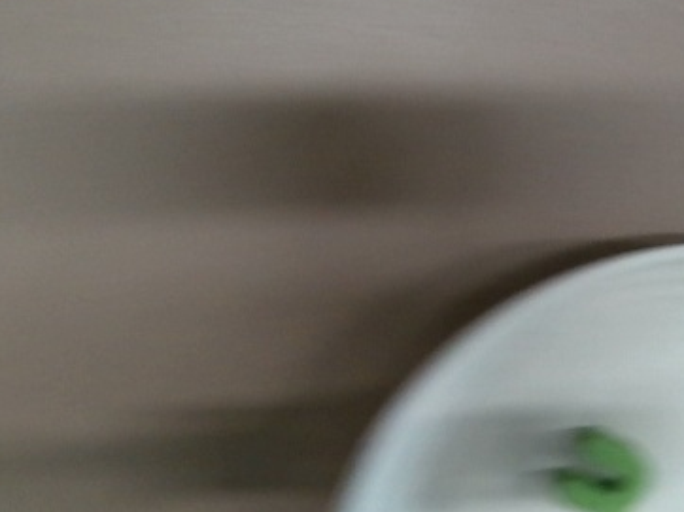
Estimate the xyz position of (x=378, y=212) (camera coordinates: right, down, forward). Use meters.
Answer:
(0.010, -0.011, 0.195)

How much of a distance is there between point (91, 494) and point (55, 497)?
0.034 feet

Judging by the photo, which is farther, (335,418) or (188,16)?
(335,418)

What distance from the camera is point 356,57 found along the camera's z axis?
7.35 inches

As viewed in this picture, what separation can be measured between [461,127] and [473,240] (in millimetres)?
30

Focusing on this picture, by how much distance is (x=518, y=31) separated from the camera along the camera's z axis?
0.18m

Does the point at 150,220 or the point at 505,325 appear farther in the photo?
the point at 150,220

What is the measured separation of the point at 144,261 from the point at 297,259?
40 millimetres

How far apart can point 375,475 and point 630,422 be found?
7.6 cm

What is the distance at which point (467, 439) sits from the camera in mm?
203

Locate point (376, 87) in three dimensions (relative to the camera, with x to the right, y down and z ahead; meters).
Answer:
(0.009, -0.043, 0.188)

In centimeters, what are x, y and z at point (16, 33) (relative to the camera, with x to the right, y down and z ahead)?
(-7.8, -5.4, 19.1)

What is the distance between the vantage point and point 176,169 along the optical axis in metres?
0.20

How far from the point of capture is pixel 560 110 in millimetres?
186

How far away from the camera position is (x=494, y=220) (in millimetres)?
194

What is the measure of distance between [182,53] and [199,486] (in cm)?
12.0

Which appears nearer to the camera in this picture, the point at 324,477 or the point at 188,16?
the point at 188,16

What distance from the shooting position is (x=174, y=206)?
0.20 metres

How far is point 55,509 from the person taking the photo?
0.729 feet

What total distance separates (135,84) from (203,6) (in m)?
0.03

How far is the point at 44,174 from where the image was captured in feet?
0.65
